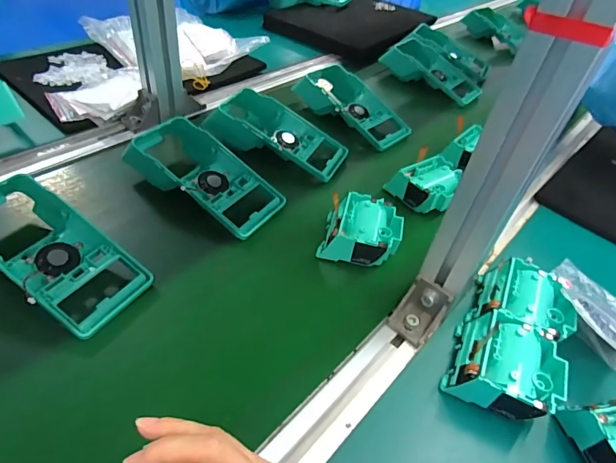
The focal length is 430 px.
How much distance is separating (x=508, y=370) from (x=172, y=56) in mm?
521

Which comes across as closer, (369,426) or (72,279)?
(369,426)

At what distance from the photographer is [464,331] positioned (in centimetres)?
38.0

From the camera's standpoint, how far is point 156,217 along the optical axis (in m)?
0.47

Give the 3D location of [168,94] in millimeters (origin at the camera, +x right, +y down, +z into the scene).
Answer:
(-190, -187, 579)

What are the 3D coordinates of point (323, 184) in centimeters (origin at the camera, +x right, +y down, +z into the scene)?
(2.0, -6.0, 53.8)

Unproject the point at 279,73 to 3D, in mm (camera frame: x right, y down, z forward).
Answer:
(-53, -287, 774)

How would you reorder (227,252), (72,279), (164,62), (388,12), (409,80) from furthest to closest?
1. (388,12)
2. (409,80)
3. (164,62)
4. (227,252)
5. (72,279)

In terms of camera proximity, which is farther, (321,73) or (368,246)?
(321,73)

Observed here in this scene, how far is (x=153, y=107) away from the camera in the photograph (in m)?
0.58

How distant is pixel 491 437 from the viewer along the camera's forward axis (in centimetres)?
32.7

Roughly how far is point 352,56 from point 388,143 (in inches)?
12.91

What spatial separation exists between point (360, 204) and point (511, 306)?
176mm

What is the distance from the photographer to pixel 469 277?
1.171 ft

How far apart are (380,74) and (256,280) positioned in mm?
551

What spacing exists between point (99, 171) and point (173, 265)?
0.637 feet

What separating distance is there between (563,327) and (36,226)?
0.52 metres

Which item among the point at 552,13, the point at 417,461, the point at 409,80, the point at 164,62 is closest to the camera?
the point at 552,13

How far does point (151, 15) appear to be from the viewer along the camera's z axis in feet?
1.66

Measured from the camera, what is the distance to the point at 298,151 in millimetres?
558

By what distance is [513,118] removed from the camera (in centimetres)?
27.2

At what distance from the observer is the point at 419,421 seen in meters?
0.33
